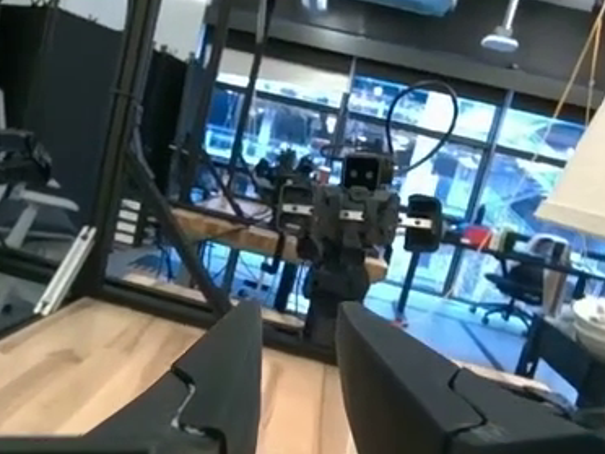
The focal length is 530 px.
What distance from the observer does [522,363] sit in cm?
164.5

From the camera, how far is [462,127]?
4.641 m

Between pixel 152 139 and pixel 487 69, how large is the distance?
10.105ft

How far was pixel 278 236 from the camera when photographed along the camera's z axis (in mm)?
1788

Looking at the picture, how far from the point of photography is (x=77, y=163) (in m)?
2.900

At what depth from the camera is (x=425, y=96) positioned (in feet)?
15.115

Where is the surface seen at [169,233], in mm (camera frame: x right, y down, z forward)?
(-196, 10, 768)

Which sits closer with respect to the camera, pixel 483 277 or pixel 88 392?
pixel 88 392

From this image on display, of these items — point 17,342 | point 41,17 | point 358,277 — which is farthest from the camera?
point 41,17

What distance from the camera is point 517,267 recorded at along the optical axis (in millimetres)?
4652

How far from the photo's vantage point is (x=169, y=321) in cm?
77.2

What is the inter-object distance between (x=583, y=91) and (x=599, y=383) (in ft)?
12.906

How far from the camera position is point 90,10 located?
3642 millimetres

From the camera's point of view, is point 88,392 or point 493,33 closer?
point 88,392

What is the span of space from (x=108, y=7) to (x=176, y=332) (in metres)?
3.644

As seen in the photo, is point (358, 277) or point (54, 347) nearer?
point (54, 347)

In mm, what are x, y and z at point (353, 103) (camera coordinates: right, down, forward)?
(422, -1044, 4560)

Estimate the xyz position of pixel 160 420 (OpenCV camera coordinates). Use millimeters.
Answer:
(-16, 22, 59)

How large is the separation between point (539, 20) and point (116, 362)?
4823 millimetres

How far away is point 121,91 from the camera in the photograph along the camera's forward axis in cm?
74.2

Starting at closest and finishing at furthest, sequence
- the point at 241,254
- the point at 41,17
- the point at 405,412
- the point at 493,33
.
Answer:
the point at 405,412
the point at 241,254
the point at 41,17
the point at 493,33

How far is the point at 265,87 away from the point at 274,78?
0.096 metres

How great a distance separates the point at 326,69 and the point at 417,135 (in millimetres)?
964
